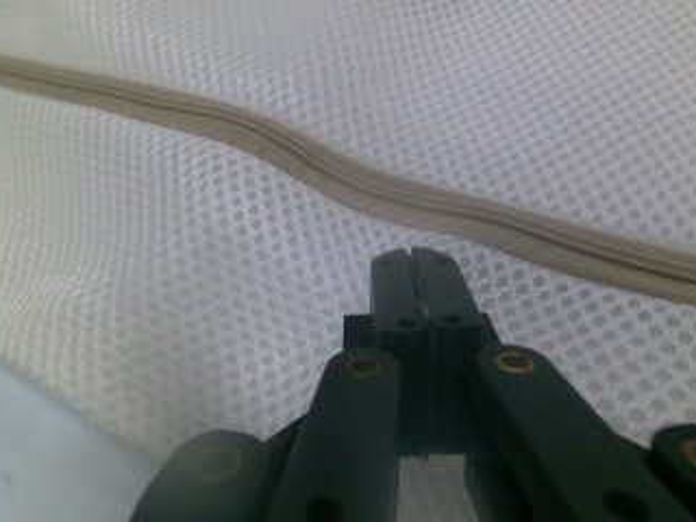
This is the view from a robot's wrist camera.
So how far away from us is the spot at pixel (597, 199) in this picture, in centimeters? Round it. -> 13 cm.
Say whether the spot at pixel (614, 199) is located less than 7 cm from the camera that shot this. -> No.
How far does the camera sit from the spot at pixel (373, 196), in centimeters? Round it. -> 16 cm.
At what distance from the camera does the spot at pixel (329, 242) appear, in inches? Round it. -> 6 in.
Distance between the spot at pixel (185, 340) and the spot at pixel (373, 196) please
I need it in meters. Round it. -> 0.07 m.
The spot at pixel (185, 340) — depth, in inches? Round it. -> 6 in.
